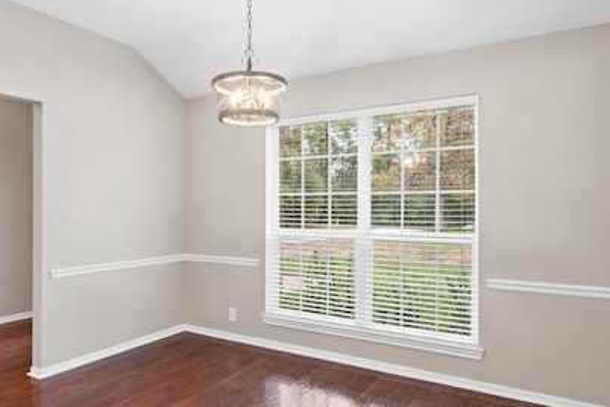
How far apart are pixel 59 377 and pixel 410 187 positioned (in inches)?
128

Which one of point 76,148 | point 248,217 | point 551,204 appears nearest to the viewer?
point 551,204

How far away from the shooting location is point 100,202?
408cm

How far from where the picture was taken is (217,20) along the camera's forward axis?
3.74m

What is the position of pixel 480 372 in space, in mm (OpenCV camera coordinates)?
(1300, 1268, 3506)

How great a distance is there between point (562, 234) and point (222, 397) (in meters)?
2.65

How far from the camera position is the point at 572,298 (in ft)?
10.5

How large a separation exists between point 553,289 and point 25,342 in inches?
190

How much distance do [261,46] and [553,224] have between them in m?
2.68

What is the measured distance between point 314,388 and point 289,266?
4.07ft

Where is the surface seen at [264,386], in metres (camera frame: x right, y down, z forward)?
(-0.32, 1.42, 3.53)

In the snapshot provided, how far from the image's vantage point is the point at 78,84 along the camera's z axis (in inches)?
152

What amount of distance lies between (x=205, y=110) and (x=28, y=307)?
339 cm

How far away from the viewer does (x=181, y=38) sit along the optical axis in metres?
4.09

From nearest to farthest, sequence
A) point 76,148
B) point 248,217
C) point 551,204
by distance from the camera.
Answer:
point 551,204
point 76,148
point 248,217

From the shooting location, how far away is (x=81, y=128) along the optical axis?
390 centimetres

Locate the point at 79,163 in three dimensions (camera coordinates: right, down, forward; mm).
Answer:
(-1974, -350, 3893)

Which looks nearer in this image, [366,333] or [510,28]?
[510,28]

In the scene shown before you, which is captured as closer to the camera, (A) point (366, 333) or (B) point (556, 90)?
(B) point (556, 90)

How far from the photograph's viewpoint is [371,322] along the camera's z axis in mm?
3995

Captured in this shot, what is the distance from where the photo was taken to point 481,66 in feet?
11.6

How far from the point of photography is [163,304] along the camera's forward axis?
4.75m

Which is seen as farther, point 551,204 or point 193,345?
point 193,345
